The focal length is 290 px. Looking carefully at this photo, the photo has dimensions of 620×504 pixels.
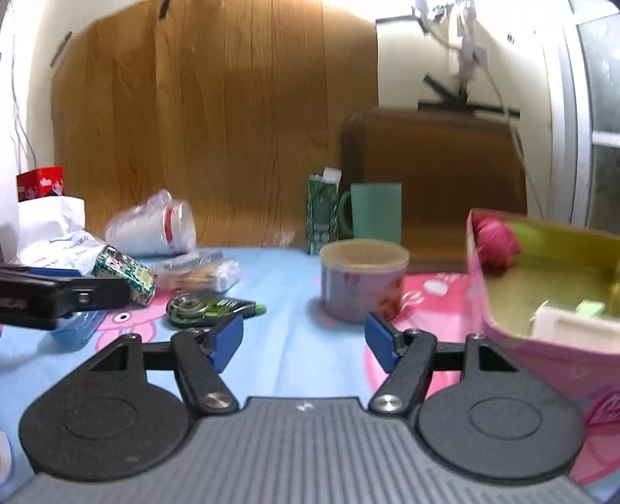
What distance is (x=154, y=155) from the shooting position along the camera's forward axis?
50.5cm

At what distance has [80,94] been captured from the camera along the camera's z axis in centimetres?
45.7

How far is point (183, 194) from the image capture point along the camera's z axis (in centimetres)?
52.7

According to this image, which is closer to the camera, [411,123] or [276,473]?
[276,473]

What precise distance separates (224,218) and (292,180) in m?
0.148

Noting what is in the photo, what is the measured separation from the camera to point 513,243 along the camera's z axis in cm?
31.1

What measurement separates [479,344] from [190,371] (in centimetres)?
8.8

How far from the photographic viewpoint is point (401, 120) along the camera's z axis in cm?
43.4

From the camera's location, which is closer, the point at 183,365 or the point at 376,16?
the point at 183,365

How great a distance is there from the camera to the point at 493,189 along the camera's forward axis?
437 mm

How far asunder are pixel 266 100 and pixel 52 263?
0.420 m

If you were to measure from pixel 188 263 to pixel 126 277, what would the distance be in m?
0.077

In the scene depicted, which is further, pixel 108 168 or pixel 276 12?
pixel 108 168

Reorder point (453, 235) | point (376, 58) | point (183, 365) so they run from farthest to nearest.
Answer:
point (453, 235), point (376, 58), point (183, 365)

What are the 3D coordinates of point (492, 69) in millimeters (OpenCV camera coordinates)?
(377, -356, 395)

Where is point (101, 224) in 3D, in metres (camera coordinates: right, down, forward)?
(-0.461, -0.058, 0.553)

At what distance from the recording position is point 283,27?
15.53 inches

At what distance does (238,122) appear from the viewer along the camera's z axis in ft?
1.541

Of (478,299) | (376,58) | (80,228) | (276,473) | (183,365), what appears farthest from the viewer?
(376,58)

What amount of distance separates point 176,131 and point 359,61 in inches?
14.01

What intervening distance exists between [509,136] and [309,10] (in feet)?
1.404

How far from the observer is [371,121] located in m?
0.441

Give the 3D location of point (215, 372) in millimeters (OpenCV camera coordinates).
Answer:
(-22, 32, 69)
